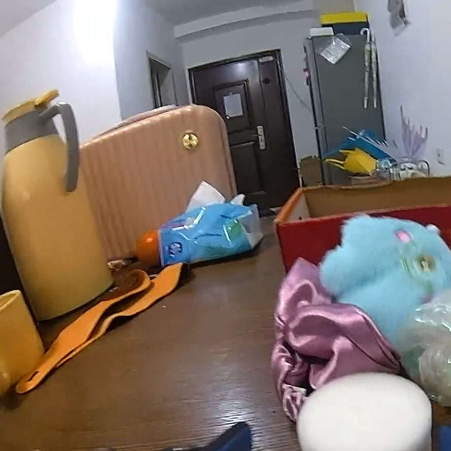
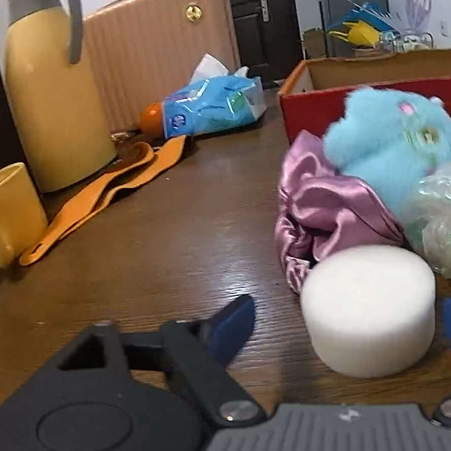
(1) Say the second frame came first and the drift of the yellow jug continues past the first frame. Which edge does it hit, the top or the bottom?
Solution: the bottom
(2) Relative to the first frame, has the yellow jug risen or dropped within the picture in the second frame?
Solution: risen
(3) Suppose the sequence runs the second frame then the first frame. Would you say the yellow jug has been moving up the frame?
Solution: no
